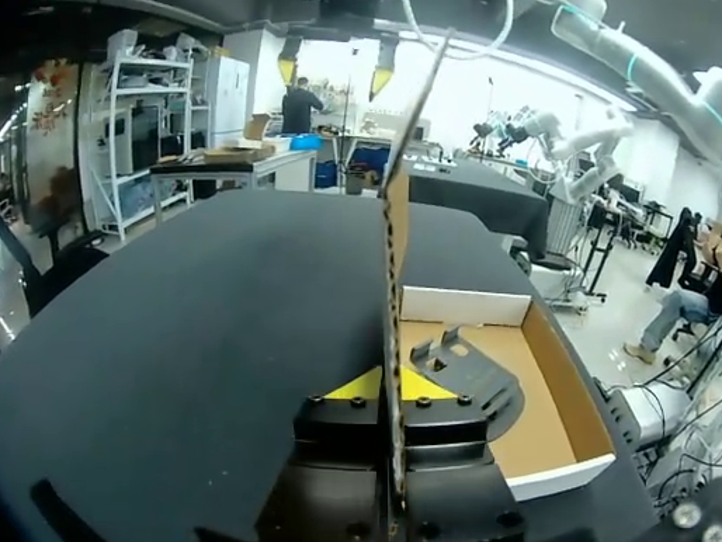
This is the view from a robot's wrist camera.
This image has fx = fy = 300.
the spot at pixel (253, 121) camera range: 141.6 centimetres
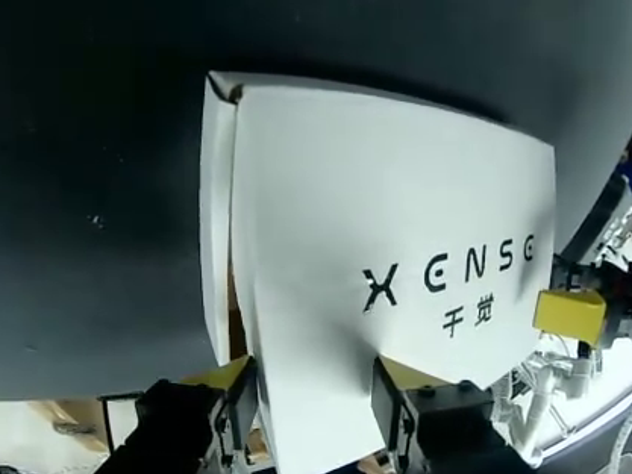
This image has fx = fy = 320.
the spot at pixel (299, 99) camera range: 8.4 centimetres
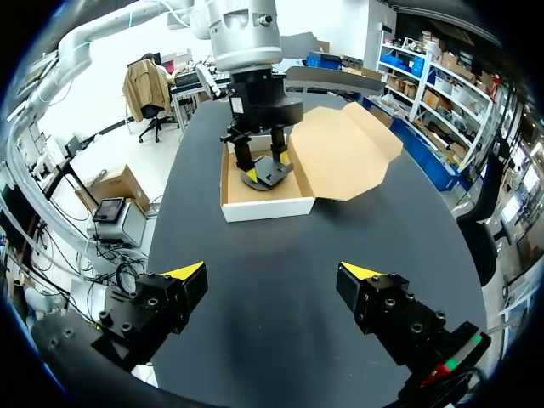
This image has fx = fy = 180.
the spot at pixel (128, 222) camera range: 81.7 centimetres
